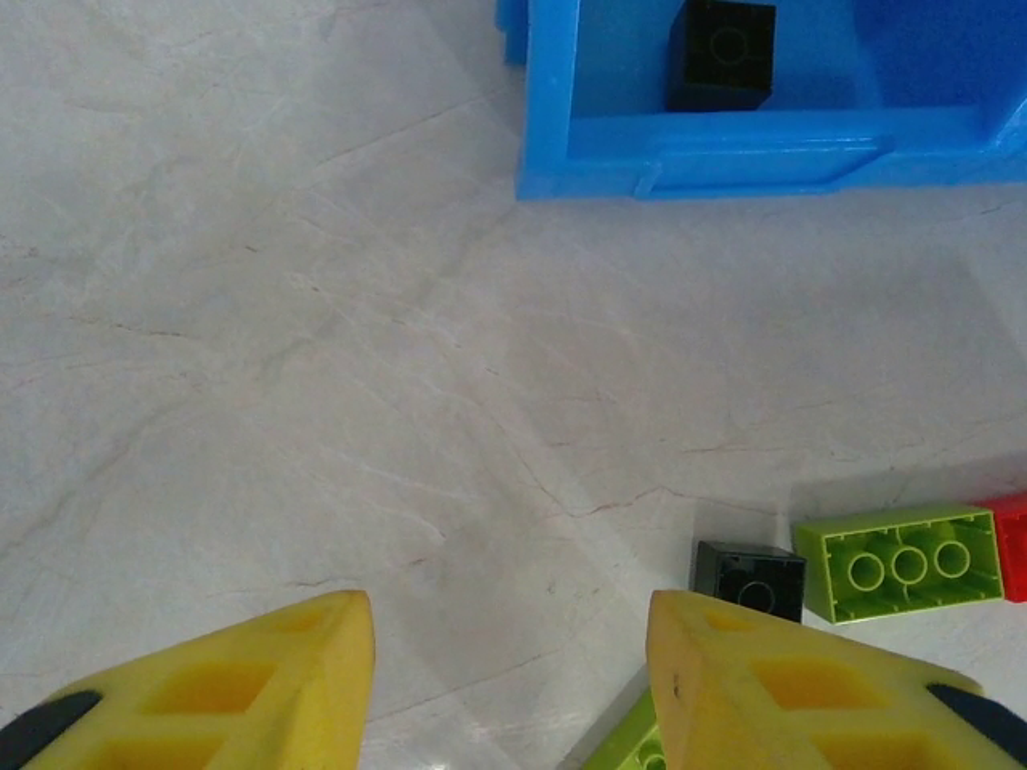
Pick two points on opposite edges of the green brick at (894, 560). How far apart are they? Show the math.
True span ≈ 6.6 cm
Edges: (808, 574), (995, 545)
Span in the image = √((995 − 808)² + (574 − 545)²) = 189 px
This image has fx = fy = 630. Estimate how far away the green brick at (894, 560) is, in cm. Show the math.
Distance from the camera = focal length × true span / span in the image = 630 × 6.6 / 189 = 22.0 cm
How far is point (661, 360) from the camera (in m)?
0.237
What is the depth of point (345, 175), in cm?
23.3
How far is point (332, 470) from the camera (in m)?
0.228
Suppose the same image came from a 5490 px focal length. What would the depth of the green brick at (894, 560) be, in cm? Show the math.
Distance from the camera = focal length × true span / span in the image = 5490 × 6.6 / 189 = 191.7 cm
